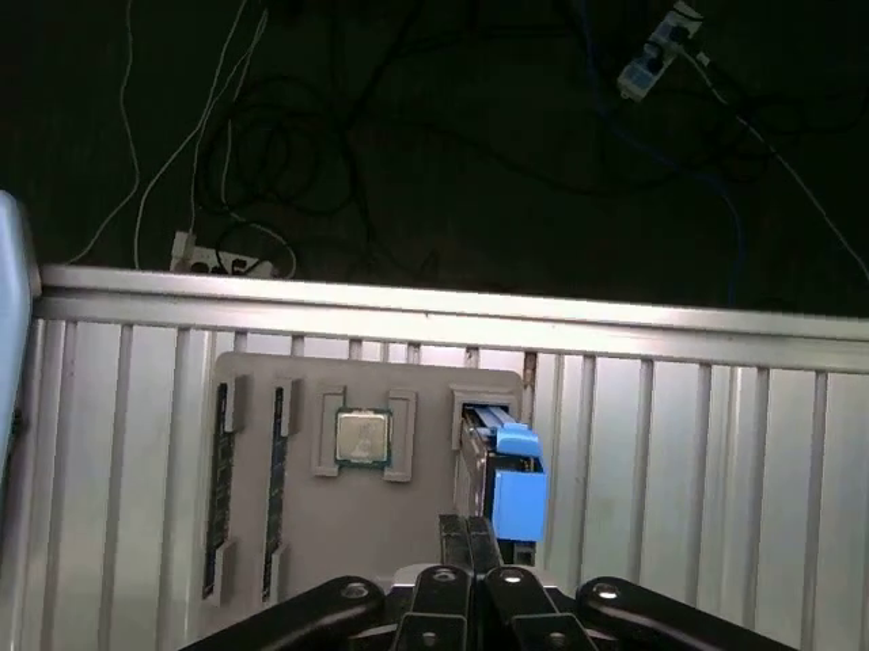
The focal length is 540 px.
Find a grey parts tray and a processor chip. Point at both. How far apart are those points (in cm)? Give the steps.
Grey parts tray: at (333, 460), depth ≈ 35.0 cm
Processor chip: at (363, 430), depth ≈ 34.8 cm
Gap in the image plane ≈ 2.8 cm
Depth gap = 35.0 - 34.8 = 0.2 cm
Total distance = √(gap in the image plane² + depth gap²) = √(2.8² + 0.2²) = 2.8 cm
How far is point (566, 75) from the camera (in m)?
1.20
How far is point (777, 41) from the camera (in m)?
1.20
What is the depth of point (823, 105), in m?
1.20
